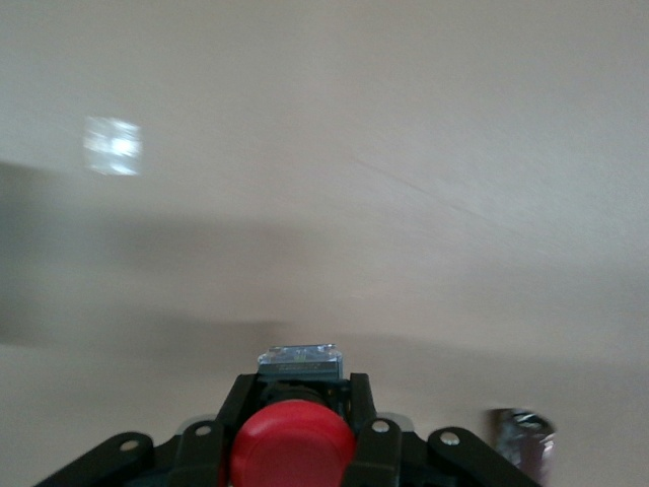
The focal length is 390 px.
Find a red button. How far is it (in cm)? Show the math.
Pixel: (294, 443)
Edges: (234, 443), (355, 443)
Apparent size = 355 - 234 = 121 px
True size ≈ 3.5 cm
Distance = focal length × true size / apparent size = 390 × 3.5 / 121 = 11.3 cm
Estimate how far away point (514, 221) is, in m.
0.24
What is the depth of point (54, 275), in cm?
23.8
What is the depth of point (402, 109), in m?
0.23
